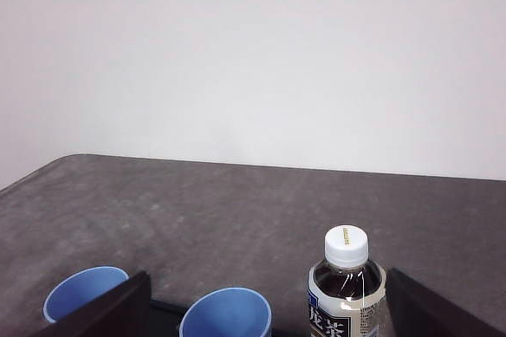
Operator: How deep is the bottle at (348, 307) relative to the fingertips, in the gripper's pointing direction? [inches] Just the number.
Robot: 4.8
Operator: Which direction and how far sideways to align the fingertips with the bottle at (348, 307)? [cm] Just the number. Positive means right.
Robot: +5.6
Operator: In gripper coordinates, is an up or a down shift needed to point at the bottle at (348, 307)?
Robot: down
